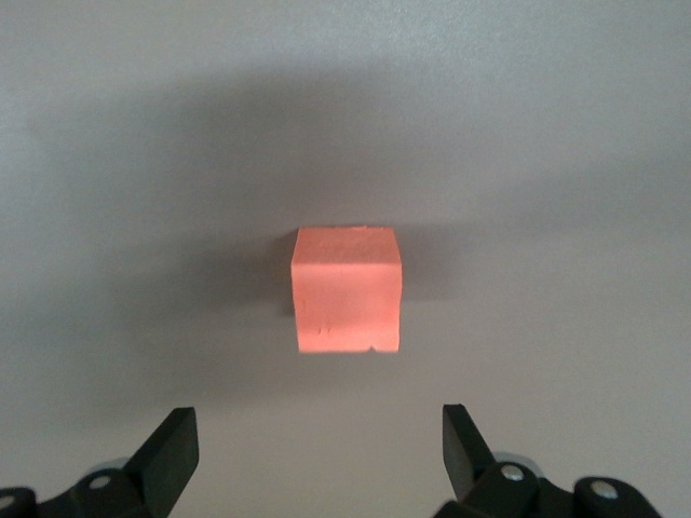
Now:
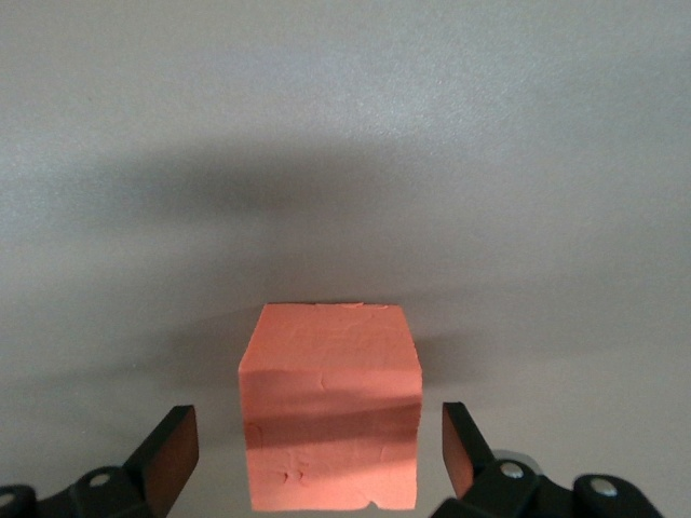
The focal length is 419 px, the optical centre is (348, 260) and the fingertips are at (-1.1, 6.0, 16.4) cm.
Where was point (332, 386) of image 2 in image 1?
[347, 277]
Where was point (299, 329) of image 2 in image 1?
[325, 242]
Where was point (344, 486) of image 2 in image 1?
[355, 336]
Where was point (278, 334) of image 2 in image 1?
[311, 245]
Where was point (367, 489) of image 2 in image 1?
[369, 338]
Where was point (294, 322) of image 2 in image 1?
[321, 238]
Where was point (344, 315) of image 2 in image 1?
[354, 234]
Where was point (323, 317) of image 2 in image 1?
[340, 235]
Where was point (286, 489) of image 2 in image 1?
[320, 338]
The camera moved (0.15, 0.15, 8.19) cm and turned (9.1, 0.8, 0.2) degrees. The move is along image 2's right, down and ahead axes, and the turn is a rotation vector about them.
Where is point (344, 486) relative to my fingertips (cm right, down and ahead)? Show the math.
Match in image 1: (355, 336)
Lens distortion: small
Corrected for the turn = (355, 336) rotated by (-9.1, -0.8, -0.2) degrees = (350, 407)
Parallax in y = 407 - 486 = -79 px
Pixels from centre = 407 - 260 = 147 px
Depth = (focal length · move down - pixels from centre · move ahead) / parallax = (419 · 0.15 - 147 · 8.19) / (-79) = (62.85 - 1203.93) / (-79) = -1141.08 / (-79) = 14.4 cm
Right of the camera = (x - centre x) · depth / focal length = (344 - 348) · 14.4 / 419 = -0.1 cm
Down from the camera = (y - centre y) · depth / focal length = (486 - 260) · 14.4 / 419 = 7.8 cm
Offset = (right, down, depth) - fingertips = (-0.1, 7.8, 14.4) - (-1.1, 6.0, 16.4) = (1.0, 1.8, -2.0) cm
Between the fingers? maybe
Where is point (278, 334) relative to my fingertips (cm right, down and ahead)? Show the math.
Match in image 1: (311, 245)
Lens distortion: small
Corrected for the turn = (311, 245) rotated by (-9.1, -0.8, -0.2) degrees = (305, 312)
Parallax in x = 305 - 278 = 27 px
Pixels from centre = 305 - 348 = -43 px
Depth = (focal length · move right - pixels from centre · move ahead) / parallax = (419 · 0.15 - (-43) · 8.19) / 27 = (62.85 - (-352.17)) / 27 = 415.02 / 27 = 15.4 cm
Right of the camera = (x - centre x) · depth / focal length = (278 - 348) · 15.4 / 419 = -2.6 cm
Down from the camera = (y - centre y) · depth / focal length = (334 - 260) · 15.4 / 419 = 2.7 cm
Offset = (right, down, depth) - fingertips = (-2.6, 2.7, 15.4) - (-1.1, 6.0, 16.4) = (-1.5, -3.3, -1.0) cm
Between the fingers? no
